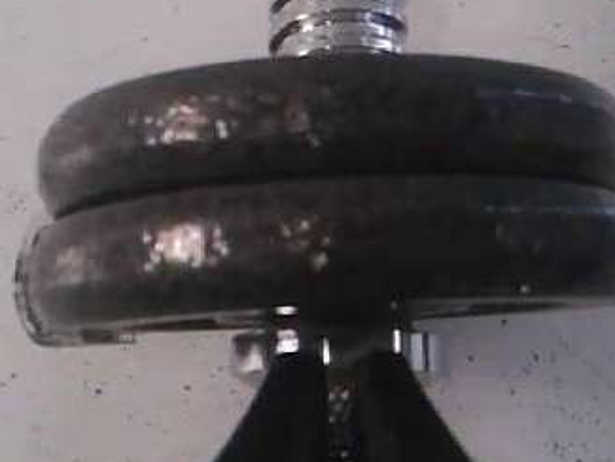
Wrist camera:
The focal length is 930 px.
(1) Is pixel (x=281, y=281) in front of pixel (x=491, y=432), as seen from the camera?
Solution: yes
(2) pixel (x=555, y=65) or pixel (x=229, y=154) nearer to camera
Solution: pixel (x=229, y=154)
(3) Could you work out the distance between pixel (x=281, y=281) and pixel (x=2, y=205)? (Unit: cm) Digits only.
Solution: 9.8
